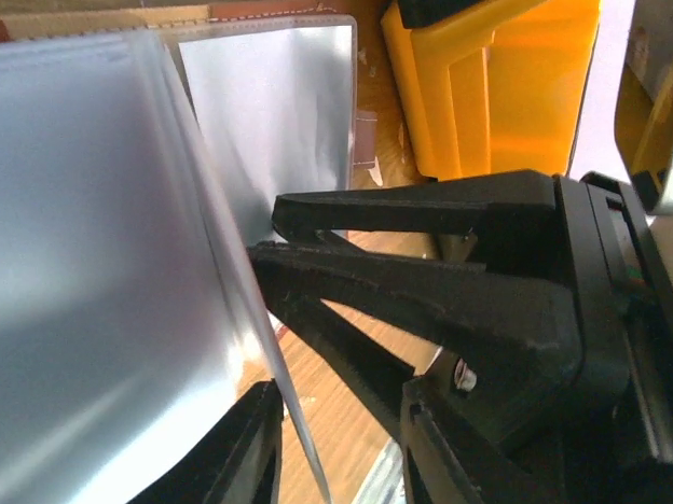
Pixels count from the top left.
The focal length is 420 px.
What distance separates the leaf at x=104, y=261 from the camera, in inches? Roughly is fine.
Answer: Around 3in
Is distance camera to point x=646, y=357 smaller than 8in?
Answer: Yes
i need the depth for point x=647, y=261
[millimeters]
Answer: Around 105mm
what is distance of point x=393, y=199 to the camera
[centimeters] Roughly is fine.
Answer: Around 12cm
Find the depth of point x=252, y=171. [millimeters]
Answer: Around 113mm
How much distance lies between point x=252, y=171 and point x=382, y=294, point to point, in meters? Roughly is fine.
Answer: Around 0.05m
